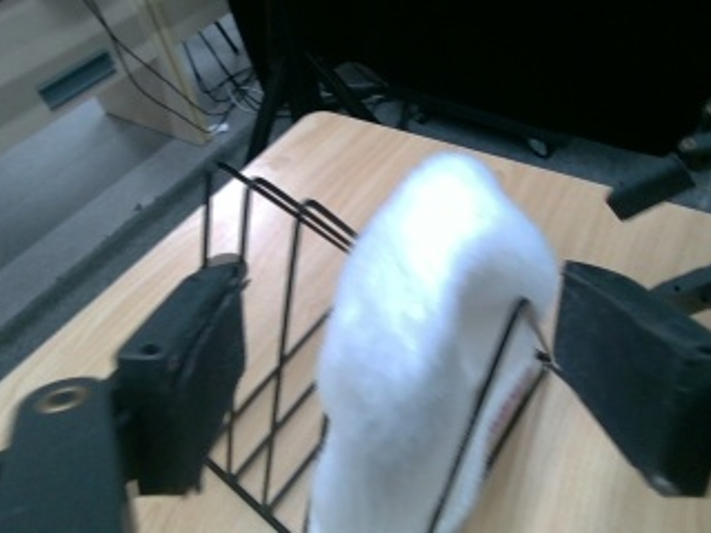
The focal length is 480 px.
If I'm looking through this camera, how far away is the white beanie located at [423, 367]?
11.9 cm
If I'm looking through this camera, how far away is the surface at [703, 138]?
24.4 cm
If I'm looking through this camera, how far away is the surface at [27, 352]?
113.7 cm
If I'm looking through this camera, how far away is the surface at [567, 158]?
134.9 cm
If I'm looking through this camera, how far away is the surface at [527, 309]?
14.9 cm
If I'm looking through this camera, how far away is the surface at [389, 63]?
148.9 cm
